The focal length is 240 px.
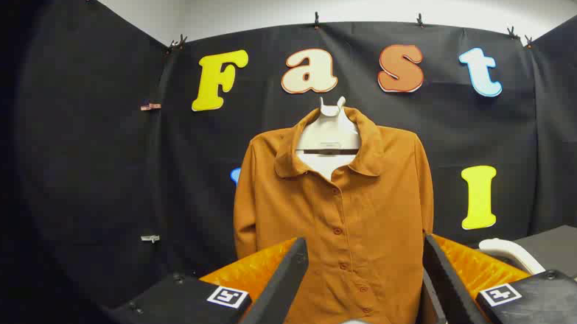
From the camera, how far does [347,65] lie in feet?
3.038

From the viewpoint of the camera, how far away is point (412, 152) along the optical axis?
17.86 inches

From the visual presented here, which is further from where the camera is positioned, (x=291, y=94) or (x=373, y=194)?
(x=291, y=94)

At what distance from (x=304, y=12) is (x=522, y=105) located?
1.260m

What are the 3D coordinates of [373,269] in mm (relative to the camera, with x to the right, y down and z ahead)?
(156, 260, 434)

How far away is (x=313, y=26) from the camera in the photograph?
0.994m

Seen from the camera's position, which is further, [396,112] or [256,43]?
[256,43]

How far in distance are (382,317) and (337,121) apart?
513mm

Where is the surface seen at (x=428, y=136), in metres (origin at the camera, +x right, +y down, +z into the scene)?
(0.543, -0.109, 0.825)

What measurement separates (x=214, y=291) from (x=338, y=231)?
1.365ft

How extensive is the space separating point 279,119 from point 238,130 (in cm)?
19.1

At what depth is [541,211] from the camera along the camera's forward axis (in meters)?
0.603

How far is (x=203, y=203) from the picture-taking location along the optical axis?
3.383 feet

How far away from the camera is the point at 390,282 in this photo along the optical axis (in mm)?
414

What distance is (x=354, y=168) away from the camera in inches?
17.79

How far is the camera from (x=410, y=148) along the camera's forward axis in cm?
45.7

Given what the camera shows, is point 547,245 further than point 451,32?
No

